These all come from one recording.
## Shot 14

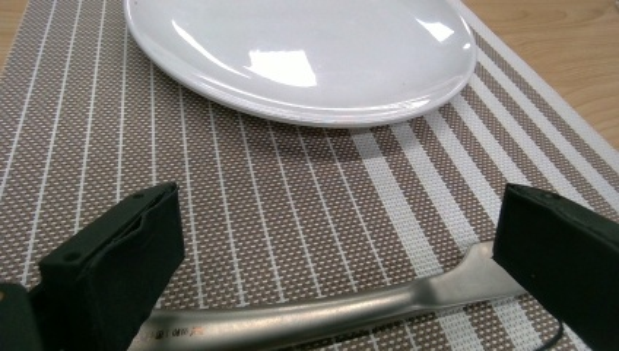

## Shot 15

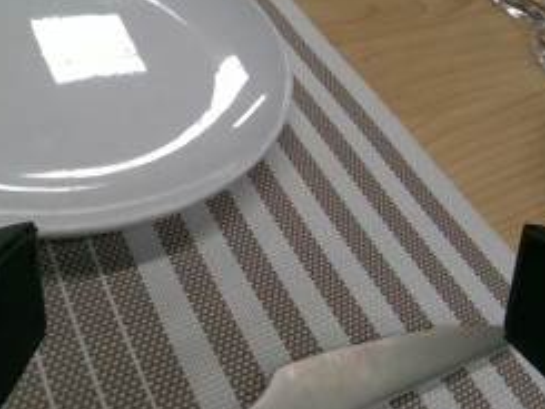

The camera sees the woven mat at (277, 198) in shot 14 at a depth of 12.8 cm.
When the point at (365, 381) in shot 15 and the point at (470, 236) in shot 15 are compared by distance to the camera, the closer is the point at (365, 381) in shot 15.
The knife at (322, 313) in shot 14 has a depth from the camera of 10.1 cm.
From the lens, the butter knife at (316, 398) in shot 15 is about 14.5 cm away.
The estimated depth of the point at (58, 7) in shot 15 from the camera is 22.4 cm.
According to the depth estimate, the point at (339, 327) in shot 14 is 10.0 cm from the camera.
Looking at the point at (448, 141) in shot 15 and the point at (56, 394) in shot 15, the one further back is the point at (448, 141) in shot 15.
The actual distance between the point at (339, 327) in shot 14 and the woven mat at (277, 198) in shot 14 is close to 5.3 cm.
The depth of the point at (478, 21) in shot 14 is 24.7 cm.
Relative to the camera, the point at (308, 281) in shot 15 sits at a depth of 17.7 cm.
